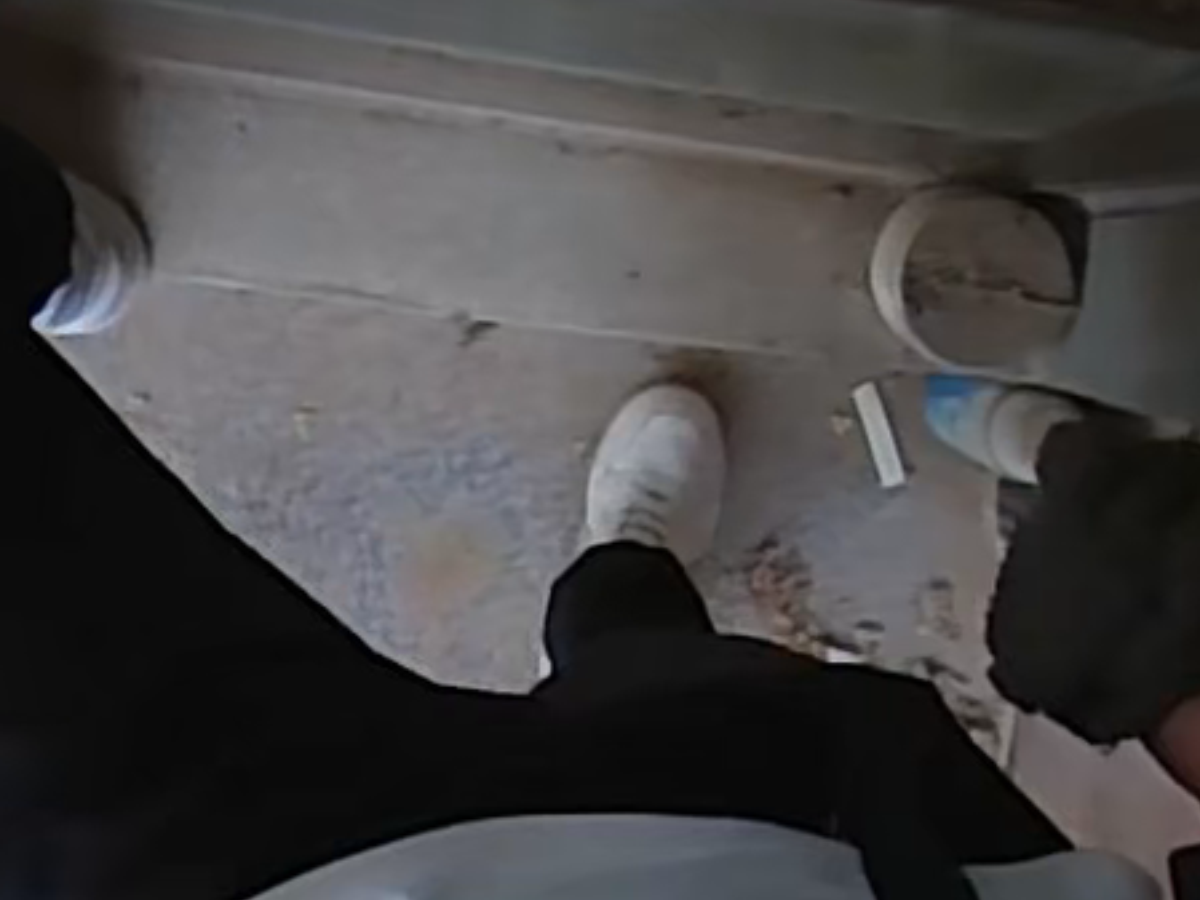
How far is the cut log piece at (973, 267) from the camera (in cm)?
100.6
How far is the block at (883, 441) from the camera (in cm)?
137.3
